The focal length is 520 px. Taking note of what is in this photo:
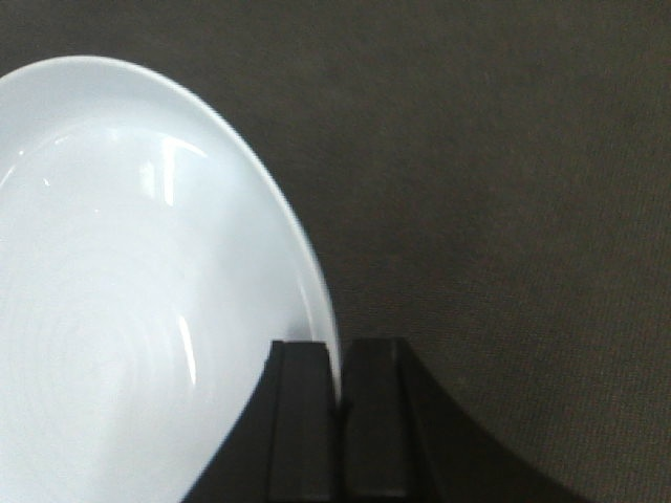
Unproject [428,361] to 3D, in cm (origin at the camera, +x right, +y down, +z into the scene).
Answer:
(5.1, 6.9, 28.2)

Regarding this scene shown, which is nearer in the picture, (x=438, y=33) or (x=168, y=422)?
(x=168, y=422)

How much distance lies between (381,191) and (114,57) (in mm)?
237

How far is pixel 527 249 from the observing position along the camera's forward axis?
0.304 m

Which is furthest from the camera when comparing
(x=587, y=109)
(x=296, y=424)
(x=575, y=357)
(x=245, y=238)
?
(x=587, y=109)

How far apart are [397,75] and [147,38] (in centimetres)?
19.7

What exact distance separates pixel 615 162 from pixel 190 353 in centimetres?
28.3

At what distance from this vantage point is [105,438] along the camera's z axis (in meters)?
0.156

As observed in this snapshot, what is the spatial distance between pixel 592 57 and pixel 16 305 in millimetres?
364

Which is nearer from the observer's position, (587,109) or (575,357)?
(575,357)

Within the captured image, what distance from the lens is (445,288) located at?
298 mm

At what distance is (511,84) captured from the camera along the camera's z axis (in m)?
0.353

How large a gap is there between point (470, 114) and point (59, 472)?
0.972 ft

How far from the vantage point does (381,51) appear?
37.6cm

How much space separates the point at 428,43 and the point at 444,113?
0.064m

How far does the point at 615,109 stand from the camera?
0.335 m

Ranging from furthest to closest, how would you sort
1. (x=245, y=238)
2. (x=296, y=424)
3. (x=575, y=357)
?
(x=575, y=357), (x=245, y=238), (x=296, y=424)

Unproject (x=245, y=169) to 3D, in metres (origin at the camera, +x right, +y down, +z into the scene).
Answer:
(-0.025, -0.018, 0.146)

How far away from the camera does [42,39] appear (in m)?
0.416

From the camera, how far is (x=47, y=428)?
0.164 meters

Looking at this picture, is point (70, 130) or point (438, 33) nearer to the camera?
point (70, 130)

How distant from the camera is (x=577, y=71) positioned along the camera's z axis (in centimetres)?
35.2

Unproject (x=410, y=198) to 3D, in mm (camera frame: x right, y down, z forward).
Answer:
(47, -22, 324)
